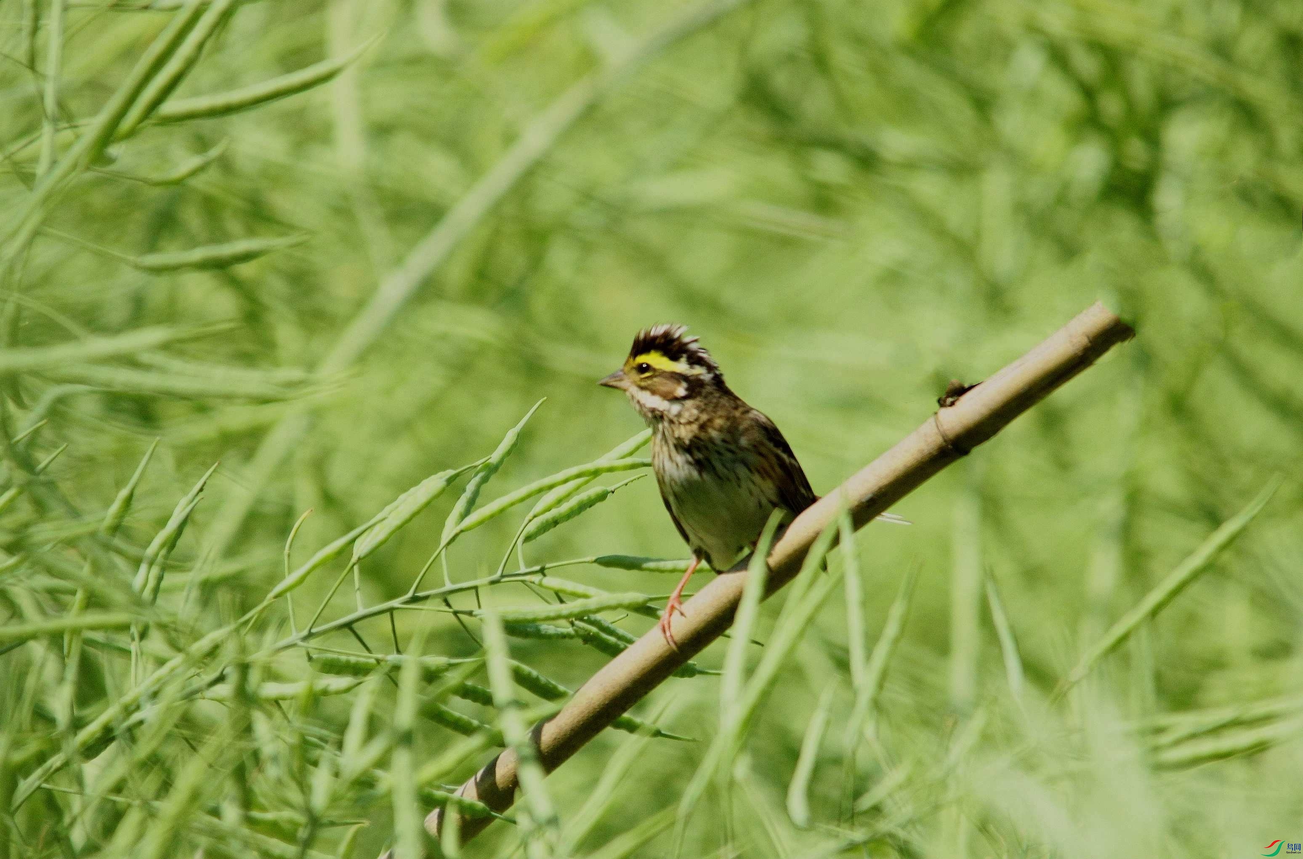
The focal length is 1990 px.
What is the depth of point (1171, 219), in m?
0.725
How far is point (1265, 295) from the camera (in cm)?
73.3
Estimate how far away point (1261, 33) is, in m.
0.724
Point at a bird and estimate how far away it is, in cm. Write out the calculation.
Position in the image: (708, 454)
Edges: (658, 326), (744, 550)
Size in the image = sqrt((744 - 658)**2 + (550 - 326)**2) = 240 px
Real size ~ 9.3 cm
Distance = focal length * real size / size in the image = 1990 * 9.3 / 240 = 77.1 cm
